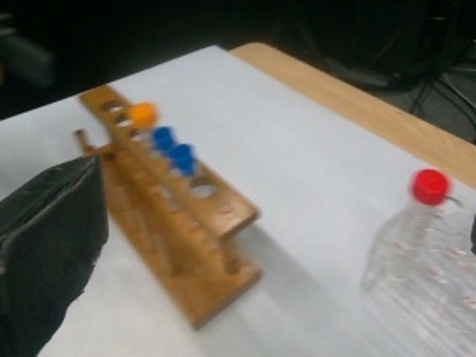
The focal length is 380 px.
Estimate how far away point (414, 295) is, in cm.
27.2
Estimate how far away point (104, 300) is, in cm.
30.2
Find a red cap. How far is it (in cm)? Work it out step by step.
Position in the image: (428, 184)
Edges: (412, 181), (449, 194)
Size in pixels = sqrt((449 - 412)**2 + (194 - 181)**2) = 39 px
Real size ~ 2.1 cm
Depth = focal length * real size / size in pixels = 380 * 2.1 / 39 = 20.5 cm
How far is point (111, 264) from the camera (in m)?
0.328
